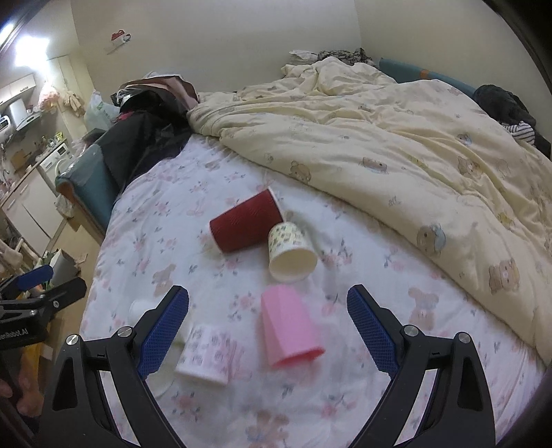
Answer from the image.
Q: What is the true 3D distance from the pink cup at 290,328 to the pink-print cup at 210,354? Roughly is fine.
A: 10 cm
Q: From where this photo was taken, how far away is the spot at 285,265? Roughly is fine.
A: 30 cm
Q: In this photo, does the red ribbed cup at 247,222 lie less than 44 cm from the point the shot was taken from?
A: yes
Q: Which is at less depth: the cream bear-print duvet at 397,152 or the pink-print cup at 210,354?
A: the pink-print cup
Q: How far would I have to move to get from the red ribbed cup at 247,222 to the small patterned cup at 291,253 in a straight line? Roughly is fine.
A: 10 cm
Q: Need depth of the pink cup at 290,328 from the camera. Roughly is fine.
A: 21 cm
Q: What's the distance to the small patterned cup at 291,253 from the camera position? Roughly is fine.
A: 28 cm
Q: Give the depth of the spot at 212,339 relative to the camera. Roughly is fine.
A: 22 cm
